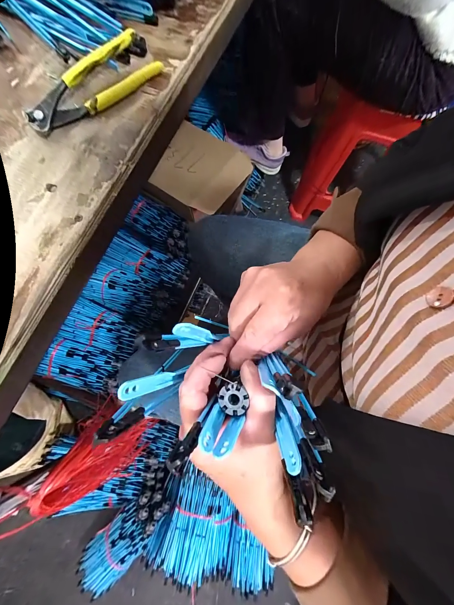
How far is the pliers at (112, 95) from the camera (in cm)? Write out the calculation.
Opposite edges: (42, 136), (159, 61)
True size across the view ≈ 16.2 cm
Size in the image = √((159 − 42)² + (136 − 61)²) = 139 px
Focal length ≈ 250 px
Distance = focal length × true size ÷ size in the image = 250 × 16.2 ÷ 139 = 29.1 cm
